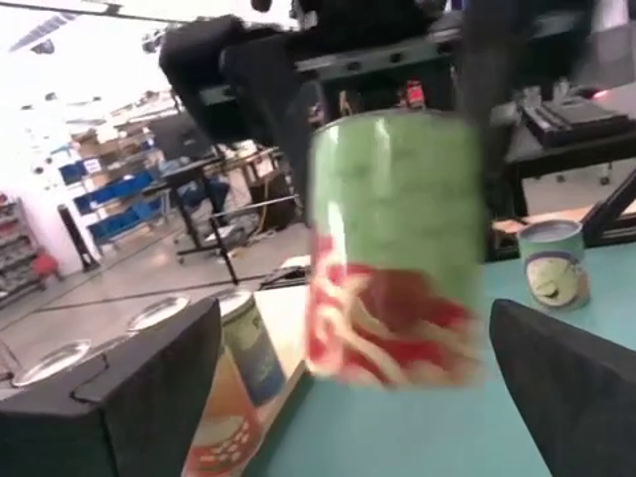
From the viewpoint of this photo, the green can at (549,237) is 44.7 centimeters away.
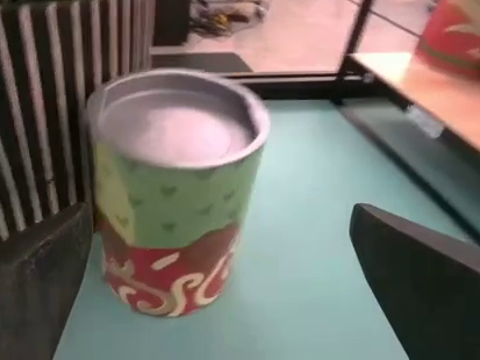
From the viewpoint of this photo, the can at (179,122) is 12.2 centimeters away.
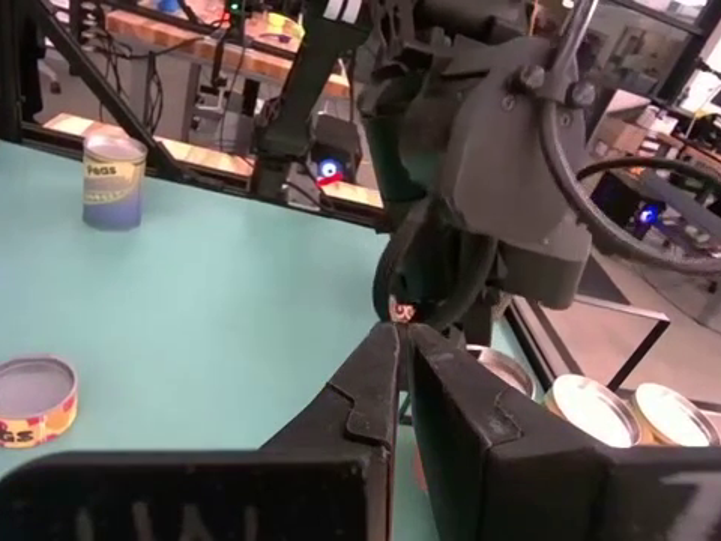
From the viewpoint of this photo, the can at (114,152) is 56.9 centimeters away.
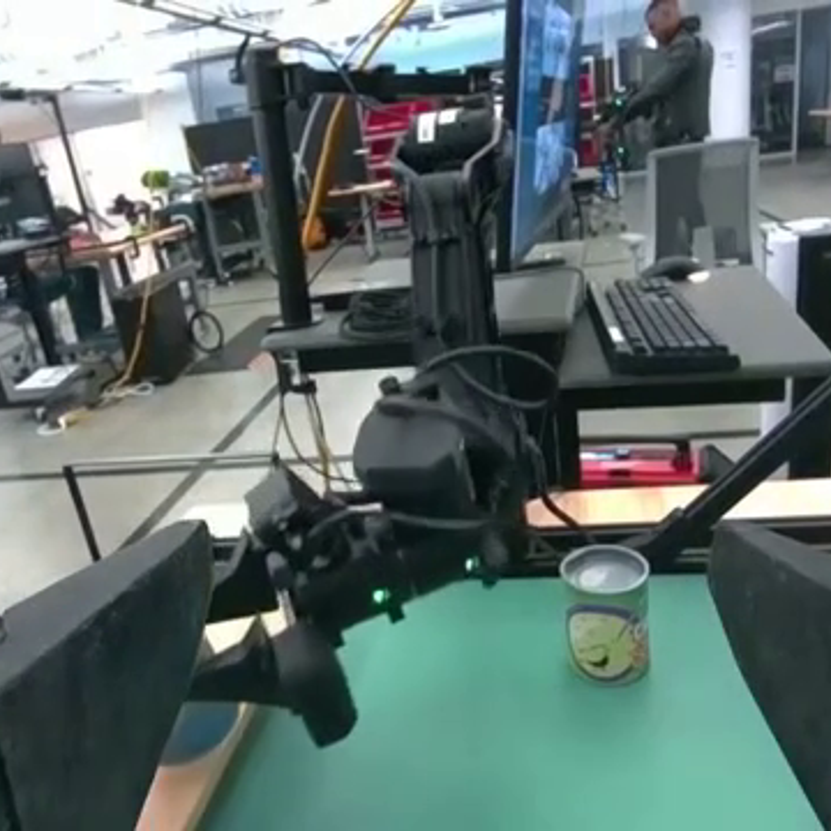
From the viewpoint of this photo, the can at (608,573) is 55.6 centimeters away.
